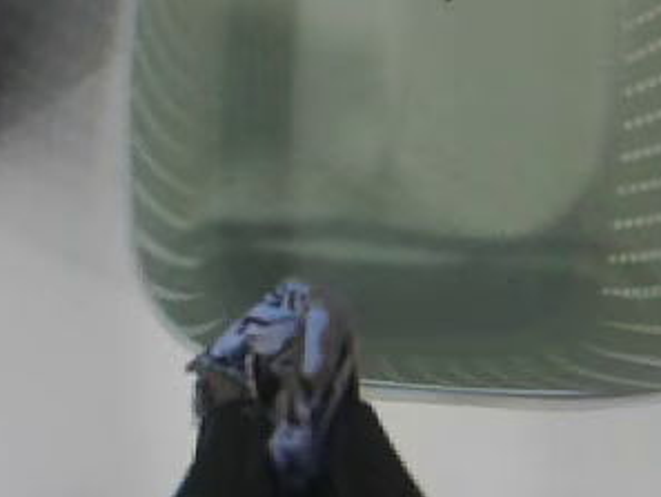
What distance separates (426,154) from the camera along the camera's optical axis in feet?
1.115

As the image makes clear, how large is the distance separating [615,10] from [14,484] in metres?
0.233

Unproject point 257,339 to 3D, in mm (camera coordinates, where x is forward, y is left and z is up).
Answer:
(106, 7, -9)

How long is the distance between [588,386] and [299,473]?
0.574 ft

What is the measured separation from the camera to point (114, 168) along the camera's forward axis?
1.091 ft

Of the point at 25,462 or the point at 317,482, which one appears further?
the point at 25,462

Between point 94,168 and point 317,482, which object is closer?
point 317,482

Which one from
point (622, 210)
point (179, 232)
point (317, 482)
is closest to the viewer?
point (317, 482)

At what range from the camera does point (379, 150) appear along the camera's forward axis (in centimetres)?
33.9

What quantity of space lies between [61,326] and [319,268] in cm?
7.9

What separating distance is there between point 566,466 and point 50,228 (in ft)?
0.555

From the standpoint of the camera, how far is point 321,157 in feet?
1.106

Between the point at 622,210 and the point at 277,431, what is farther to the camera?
the point at 622,210

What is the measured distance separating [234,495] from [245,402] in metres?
0.014

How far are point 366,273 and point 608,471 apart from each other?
3.61 inches

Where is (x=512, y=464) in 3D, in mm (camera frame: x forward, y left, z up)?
(326, -54, -63)

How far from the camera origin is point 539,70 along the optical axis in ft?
1.137

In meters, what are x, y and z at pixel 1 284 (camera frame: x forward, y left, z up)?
(0.324, 0.098, -0.011)

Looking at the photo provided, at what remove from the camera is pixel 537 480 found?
326 millimetres

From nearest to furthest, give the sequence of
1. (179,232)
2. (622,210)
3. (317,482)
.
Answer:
1. (317,482)
2. (179,232)
3. (622,210)

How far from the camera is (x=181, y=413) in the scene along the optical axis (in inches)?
12.64

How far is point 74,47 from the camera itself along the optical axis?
1.108ft

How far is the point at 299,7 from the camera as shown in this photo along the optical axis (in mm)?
345
